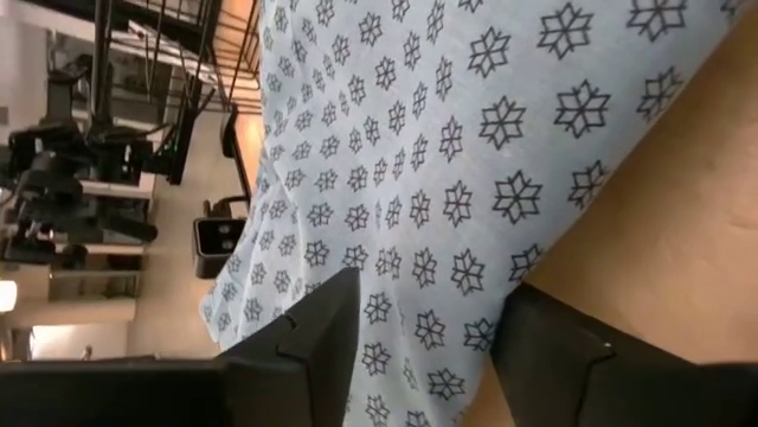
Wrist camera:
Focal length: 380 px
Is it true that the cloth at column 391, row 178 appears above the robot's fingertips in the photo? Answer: yep
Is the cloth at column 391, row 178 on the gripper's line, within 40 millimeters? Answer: yep
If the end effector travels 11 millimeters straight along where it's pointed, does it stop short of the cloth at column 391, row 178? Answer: yep
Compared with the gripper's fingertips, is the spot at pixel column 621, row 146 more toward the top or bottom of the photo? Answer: top
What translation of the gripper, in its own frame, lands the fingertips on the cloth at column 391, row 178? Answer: 7 millimeters to the left / 23 millimeters up / 25 millimeters forward
